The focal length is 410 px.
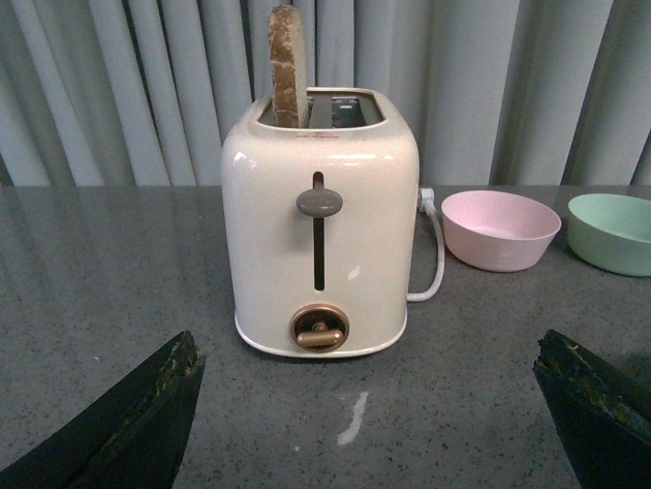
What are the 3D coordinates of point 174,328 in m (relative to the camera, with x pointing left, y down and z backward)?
(0.123, 0.068, -0.334)

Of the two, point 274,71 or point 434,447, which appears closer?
point 434,447

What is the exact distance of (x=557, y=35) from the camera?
0.518 m

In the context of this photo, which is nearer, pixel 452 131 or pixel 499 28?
pixel 499 28

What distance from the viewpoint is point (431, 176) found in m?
0.621

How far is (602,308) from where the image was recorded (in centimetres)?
35.9

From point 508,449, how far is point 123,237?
43.1cm

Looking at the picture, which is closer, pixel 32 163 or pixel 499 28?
pixel 499 28

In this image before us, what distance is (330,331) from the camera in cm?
26.1

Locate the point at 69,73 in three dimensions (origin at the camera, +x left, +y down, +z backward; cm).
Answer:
(33.8, -22.5, -54.1)

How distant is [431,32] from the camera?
1.768 ft

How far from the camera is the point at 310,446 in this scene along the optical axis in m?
0.242

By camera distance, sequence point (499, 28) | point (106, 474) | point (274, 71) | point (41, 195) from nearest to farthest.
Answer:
point (106, 474), point (274, 71), point (499, 28), point (41, 195)

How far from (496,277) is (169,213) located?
0.392 metres

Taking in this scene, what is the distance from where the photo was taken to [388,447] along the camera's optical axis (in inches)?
9.49

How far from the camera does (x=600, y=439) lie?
7.8 centimetres

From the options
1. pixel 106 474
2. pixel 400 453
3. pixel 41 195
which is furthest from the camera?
pixel 41 195

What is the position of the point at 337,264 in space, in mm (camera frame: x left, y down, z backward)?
(-7, 12, -249)

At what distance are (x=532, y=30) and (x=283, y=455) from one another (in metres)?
0.582

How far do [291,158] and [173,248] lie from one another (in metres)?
0.272

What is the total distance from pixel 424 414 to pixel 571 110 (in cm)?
49.3

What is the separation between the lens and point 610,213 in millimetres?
478

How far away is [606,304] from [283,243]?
0.304m
